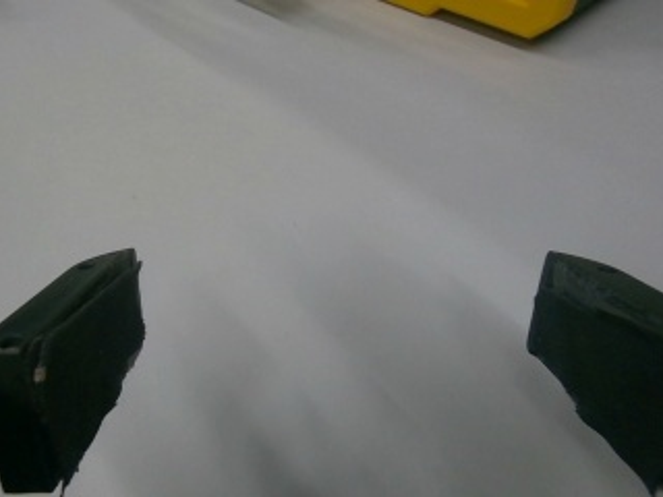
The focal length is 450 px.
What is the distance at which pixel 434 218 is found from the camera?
181mm

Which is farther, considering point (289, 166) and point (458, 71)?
point (458, 71)

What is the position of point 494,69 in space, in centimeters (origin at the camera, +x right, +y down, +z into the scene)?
(8.7, -9.7, 25.1)

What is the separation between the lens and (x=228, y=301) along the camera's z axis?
0.157 metres

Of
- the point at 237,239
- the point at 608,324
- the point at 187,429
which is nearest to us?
the point at 608,324

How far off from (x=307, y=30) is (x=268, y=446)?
25.0cm

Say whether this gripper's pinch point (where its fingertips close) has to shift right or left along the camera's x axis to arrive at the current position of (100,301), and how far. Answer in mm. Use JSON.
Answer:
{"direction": "left", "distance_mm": 33}

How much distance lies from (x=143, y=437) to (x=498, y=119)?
0.202 metres

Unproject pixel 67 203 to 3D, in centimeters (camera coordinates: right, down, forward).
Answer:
(-11.6, -2.0, 18.7)

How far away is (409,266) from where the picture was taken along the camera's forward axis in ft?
0.547

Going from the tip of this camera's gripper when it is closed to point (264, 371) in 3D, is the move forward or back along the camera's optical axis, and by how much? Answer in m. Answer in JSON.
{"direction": "forward", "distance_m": 0.028}

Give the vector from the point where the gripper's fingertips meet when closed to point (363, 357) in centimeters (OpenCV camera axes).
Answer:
(1.2, 2.8, 3.1)

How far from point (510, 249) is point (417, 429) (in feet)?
0.253

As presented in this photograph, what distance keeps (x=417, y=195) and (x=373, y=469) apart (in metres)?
0.108

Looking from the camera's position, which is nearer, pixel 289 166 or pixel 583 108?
pixel 289 166

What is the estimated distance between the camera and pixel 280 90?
24.1 centimetres

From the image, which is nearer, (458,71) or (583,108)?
(583,108)

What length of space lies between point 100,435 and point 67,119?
0.175 metres

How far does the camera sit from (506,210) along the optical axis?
0.605 ft

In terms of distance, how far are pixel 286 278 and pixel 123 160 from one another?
106mm

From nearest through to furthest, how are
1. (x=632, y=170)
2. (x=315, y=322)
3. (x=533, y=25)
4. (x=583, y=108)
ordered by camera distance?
(x=315, y=322), (x=632, y=170), (x=583, y=108), (x=533, y=25)

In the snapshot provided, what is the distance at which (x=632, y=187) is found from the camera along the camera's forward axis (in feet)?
0.630

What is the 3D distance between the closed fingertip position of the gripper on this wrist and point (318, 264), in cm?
5.4

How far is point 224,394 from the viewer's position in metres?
0.136

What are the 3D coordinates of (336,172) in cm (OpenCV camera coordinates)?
(0.2, -3.3, 19.8)

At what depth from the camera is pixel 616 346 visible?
7.7cm

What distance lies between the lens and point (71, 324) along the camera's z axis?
59 mm
